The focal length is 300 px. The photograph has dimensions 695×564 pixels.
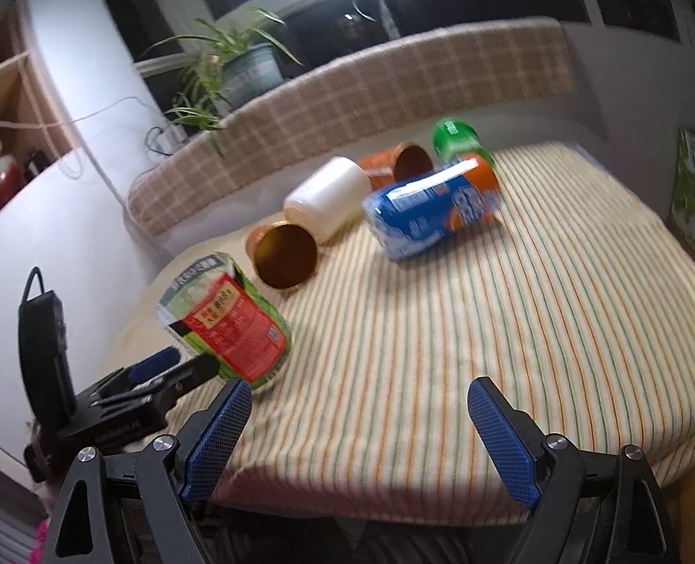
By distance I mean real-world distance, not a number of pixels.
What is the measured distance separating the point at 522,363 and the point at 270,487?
0.199 meters

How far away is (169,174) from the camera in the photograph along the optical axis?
20.36 inches

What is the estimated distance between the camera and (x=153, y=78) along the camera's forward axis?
2.250 ft

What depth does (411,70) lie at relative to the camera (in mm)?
354

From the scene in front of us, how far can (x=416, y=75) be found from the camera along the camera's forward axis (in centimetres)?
35.9

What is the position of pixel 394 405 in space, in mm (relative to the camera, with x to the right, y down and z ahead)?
(30, 80, 184)

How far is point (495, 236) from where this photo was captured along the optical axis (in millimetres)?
258

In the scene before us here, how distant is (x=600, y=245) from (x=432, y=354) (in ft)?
0.594

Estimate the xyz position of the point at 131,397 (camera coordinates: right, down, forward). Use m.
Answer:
(-0.132, 0.067, 0.139)

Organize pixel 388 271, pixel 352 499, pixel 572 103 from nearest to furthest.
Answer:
pixel 352 499 < pixel 388 271 < pixel 572 103

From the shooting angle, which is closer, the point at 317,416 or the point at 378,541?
the point at 317,416

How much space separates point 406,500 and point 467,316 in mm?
136

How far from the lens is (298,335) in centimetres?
26.9

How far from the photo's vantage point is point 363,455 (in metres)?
0.165

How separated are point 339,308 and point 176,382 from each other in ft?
0.511

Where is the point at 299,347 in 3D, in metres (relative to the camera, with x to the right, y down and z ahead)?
(-0.042, 0.057, 0.257)

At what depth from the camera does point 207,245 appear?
22.10 inches

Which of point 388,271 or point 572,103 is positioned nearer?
point 388,271

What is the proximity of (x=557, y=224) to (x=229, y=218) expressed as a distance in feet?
1.872

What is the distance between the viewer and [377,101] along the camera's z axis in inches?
15.67

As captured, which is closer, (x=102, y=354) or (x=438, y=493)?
(x=438, y=493)

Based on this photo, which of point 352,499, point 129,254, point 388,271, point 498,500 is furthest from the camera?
point 129,254

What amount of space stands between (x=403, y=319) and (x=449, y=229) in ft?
0.313
